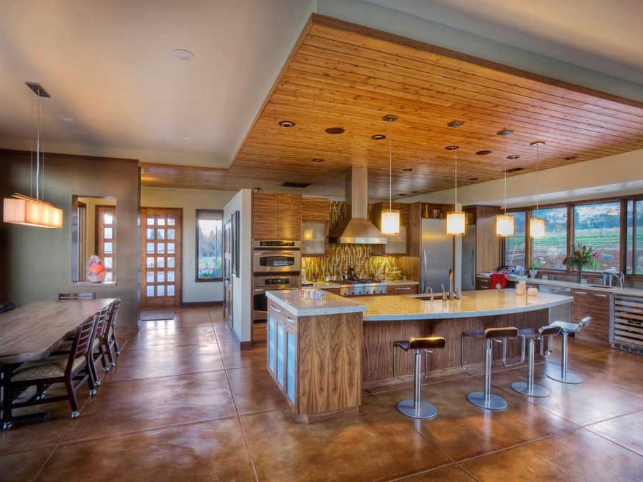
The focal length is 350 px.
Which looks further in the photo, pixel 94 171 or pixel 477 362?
pixel 94 171

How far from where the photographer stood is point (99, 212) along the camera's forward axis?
7937 millimetres

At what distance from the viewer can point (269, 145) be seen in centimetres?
458

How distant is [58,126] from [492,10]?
5.36 metres

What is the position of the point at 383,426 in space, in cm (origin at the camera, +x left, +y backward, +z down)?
(-52, -294, 158)

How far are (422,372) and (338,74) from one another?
3220 millimetres

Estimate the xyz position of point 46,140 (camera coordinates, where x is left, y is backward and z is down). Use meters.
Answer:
(4.31, -5.45, -1.58)

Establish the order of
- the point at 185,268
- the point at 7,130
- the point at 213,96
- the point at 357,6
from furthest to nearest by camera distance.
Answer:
the point at 185,268
the point at 7,130
the point at 213,96
the point at 357,6

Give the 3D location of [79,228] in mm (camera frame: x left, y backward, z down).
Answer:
(5221, -7492, -260)

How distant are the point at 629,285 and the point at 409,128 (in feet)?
15.7

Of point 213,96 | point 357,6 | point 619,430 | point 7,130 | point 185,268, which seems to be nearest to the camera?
point 357,6

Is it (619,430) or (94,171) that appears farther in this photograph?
(94,171)

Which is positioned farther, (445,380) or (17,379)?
(445,380)

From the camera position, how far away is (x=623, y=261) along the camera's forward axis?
5.70 m

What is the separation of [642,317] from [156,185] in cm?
918

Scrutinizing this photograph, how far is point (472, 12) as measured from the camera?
7.68 feet

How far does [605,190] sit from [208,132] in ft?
20.7

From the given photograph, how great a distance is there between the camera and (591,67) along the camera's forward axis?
3.02 meters

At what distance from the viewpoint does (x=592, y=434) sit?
2809mm

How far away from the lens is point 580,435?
9.18ft

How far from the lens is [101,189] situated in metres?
5.76

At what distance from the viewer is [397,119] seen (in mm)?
3608

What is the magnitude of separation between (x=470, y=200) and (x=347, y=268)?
10.3ft
